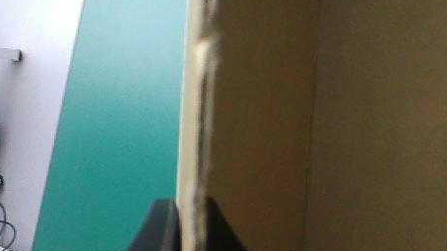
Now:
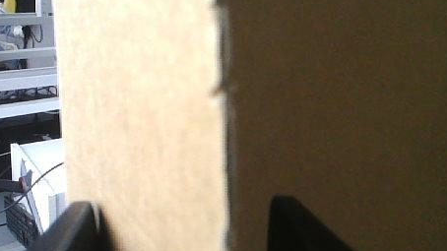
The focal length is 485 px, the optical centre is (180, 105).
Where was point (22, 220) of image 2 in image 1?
out of view
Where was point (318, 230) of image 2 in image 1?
on the gripper
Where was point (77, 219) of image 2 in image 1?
on the gripper
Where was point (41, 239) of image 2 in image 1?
on the gripper
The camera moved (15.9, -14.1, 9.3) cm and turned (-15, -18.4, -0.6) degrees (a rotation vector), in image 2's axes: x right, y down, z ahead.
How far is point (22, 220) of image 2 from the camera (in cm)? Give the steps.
Match in image 1: out of view, so can't triangulate
Estimated depth ≈ 186.9 cm
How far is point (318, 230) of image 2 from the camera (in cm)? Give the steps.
Match in image 1: it moves with the camera, so can't triangulate
Estimated depth ≈ 9.7 cm
